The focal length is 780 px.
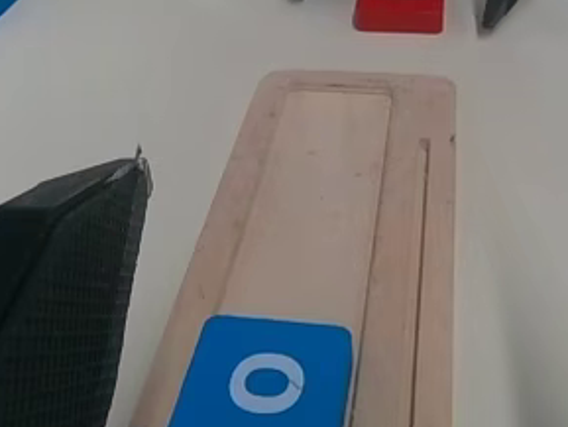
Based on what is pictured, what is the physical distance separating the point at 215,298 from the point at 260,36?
0.140 m

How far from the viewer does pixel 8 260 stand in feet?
0.243

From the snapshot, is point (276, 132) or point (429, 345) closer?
point (429, 345)

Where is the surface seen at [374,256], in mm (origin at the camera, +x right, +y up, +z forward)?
(23, -11, 196)

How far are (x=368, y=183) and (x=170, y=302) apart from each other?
63 millimetres

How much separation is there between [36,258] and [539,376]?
0.435 ft

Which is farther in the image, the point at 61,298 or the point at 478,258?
the point at 478,258

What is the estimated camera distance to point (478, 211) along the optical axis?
21.3 centimetres

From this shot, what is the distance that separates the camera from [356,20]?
0.295 meters

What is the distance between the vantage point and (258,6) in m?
0.315

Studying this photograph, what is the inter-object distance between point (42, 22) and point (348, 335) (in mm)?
230

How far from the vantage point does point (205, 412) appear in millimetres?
139

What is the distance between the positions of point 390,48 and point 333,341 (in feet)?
0.550

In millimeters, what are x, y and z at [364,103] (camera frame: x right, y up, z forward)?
(27, 36, 251)

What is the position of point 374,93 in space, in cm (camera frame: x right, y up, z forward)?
(3.0, 4.0, 25.5)

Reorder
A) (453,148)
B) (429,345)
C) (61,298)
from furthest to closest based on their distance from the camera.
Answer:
(453,148), (429,345), (61,298)

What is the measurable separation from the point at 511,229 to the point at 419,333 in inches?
1.93

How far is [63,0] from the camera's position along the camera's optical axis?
0.330 m

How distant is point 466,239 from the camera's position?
20.6cm

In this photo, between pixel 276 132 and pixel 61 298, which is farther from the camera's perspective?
pixel 276 132

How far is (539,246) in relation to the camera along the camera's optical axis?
0.202 meters

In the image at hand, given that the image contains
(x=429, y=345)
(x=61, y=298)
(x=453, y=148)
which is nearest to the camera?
(x=61, y=298)

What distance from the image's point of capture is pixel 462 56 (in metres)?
0.277
